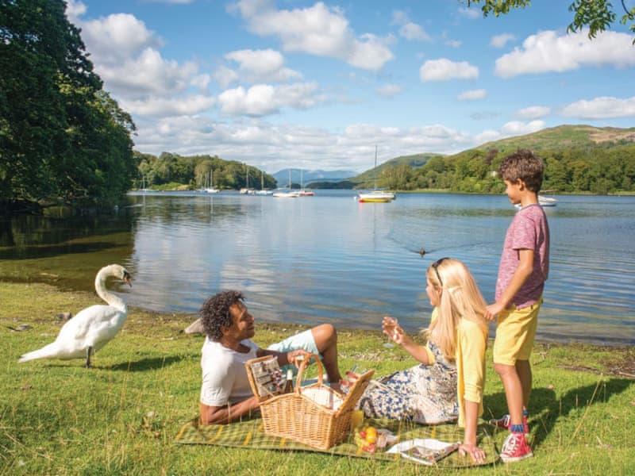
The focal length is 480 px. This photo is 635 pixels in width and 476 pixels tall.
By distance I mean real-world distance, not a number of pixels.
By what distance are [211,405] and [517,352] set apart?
3.15 m

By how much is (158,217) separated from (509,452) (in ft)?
177

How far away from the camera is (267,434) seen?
4.76 metres

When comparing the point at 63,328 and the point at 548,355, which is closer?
the point at 63,328

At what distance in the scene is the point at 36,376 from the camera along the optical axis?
246 inches

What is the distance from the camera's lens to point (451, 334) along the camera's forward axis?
4679mm

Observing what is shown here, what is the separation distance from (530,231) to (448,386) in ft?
6.03

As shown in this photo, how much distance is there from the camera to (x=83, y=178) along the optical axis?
3153 cm

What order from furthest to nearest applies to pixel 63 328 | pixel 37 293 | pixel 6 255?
pixel 6 255
pixel 37 293
pixel 63 328

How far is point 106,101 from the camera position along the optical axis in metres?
63.5

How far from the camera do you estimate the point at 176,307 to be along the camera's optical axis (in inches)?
582

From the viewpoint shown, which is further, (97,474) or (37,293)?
(37,293)

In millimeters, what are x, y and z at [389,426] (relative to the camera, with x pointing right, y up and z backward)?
(763, -2000, -5057)

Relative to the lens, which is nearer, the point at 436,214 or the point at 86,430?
the point at 86,430

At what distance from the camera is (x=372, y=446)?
445 cm

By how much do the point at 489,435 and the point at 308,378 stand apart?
115 inches

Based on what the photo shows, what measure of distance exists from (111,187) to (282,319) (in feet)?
136

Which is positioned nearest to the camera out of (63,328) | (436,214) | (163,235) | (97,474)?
(97,474)

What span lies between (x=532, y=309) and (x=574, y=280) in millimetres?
17618

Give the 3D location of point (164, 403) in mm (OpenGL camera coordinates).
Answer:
(-1859, -2014, -5821)

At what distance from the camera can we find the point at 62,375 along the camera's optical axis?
6410mm

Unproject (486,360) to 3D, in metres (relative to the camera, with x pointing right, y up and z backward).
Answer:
(3.07, -2.22, -8.63)

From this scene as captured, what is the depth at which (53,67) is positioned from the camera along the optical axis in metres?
25.1
